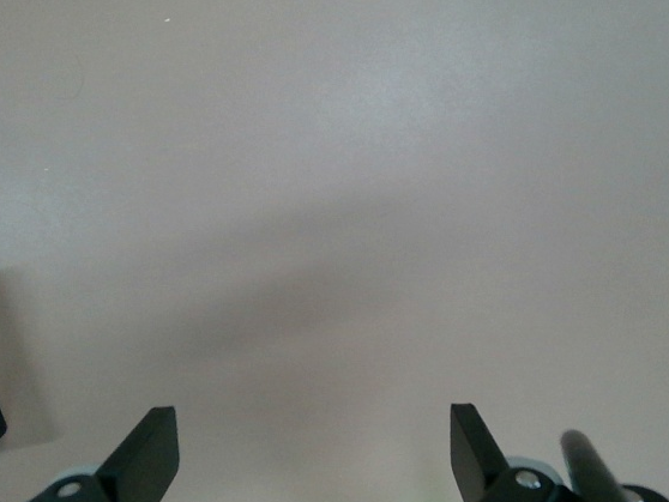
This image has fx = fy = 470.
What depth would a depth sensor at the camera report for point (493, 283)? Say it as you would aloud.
sixty-one centimetres
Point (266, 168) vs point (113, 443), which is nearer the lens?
point (266, 168)
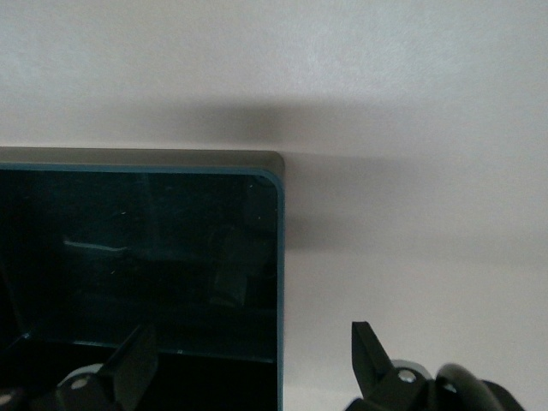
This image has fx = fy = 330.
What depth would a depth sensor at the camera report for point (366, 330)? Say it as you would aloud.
fourteen centimetres
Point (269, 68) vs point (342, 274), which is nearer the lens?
point (269, 68)
